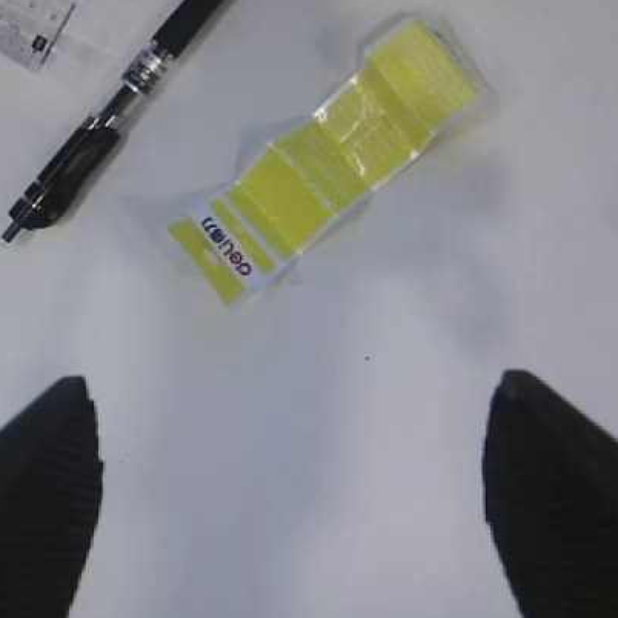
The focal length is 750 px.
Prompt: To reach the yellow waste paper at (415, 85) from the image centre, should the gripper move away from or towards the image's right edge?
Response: towards

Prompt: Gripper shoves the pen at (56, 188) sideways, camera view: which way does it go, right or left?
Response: left

